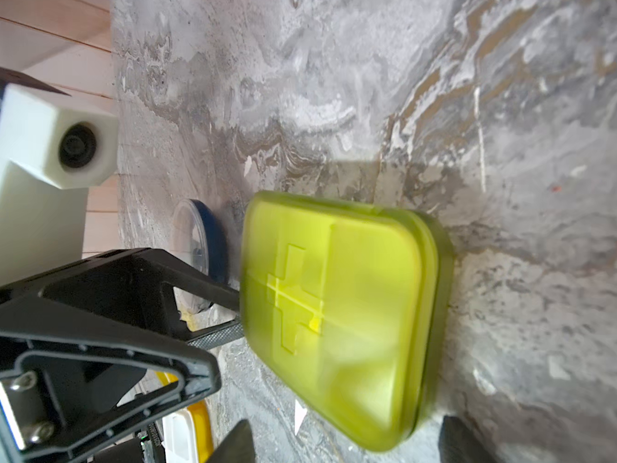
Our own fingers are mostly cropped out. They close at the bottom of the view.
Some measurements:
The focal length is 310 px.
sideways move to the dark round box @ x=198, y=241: left by 10.2 centimeters
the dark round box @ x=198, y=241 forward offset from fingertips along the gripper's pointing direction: 12.4 centimeters
